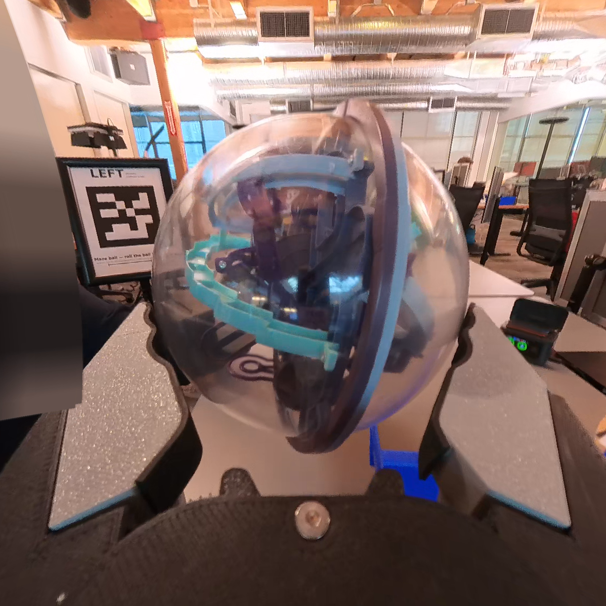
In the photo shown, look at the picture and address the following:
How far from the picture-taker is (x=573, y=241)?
779 millimetres

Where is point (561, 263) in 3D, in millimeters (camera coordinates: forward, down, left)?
(2295, -313, -2065)

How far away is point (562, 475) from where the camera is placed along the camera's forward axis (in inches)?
2.25

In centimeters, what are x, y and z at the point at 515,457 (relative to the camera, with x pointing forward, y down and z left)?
(6.1, 3.4, -4.6)

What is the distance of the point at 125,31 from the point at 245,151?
6309 mm

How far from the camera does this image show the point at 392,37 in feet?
12.848

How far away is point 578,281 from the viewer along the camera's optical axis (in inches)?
28.33

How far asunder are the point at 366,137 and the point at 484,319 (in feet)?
0.255

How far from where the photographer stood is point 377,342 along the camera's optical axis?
0.081 metres

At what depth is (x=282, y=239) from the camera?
0.324 feet

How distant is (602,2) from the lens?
4120mm

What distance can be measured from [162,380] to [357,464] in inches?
11.45

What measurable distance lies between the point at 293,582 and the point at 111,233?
2.997 ft

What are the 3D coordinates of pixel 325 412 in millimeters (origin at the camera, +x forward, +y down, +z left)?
(97, 37, -8)

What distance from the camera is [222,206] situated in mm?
106

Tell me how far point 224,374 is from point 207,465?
0.268 metres

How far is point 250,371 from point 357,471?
0.263 m

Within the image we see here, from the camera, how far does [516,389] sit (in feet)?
0.255
